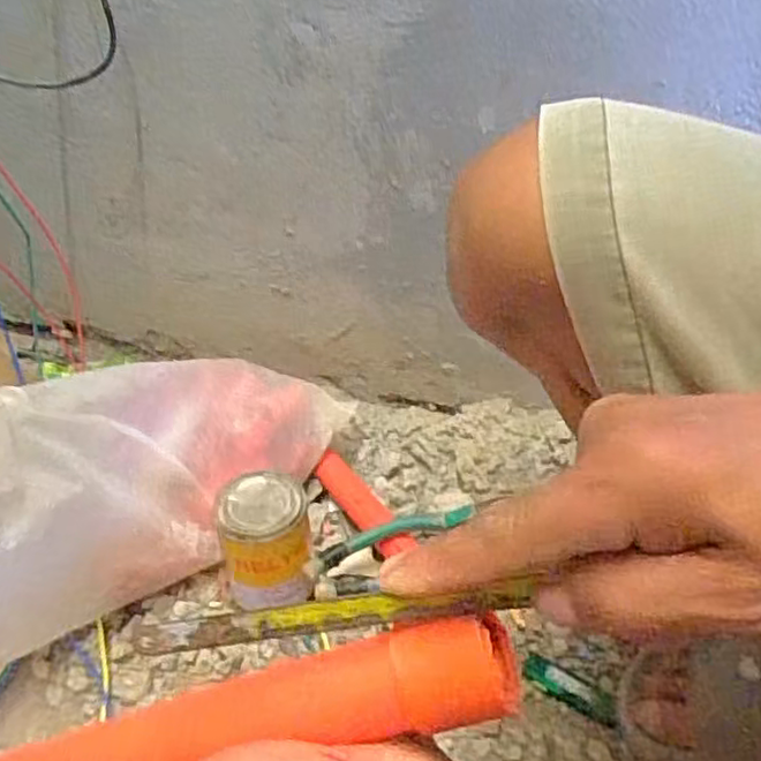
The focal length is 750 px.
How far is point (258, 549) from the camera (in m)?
0.65
